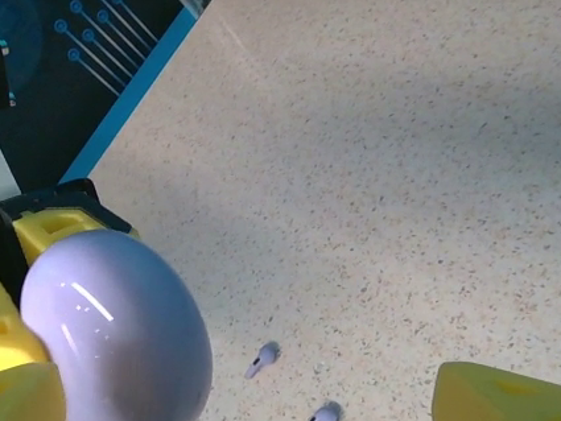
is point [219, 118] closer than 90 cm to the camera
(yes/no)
yes
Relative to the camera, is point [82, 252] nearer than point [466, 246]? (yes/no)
yes
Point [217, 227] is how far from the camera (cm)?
around 53.7 cm
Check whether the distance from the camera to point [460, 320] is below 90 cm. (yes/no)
yes
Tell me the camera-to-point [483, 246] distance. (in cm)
around 39.5 cm
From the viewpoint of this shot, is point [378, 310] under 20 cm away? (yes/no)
no
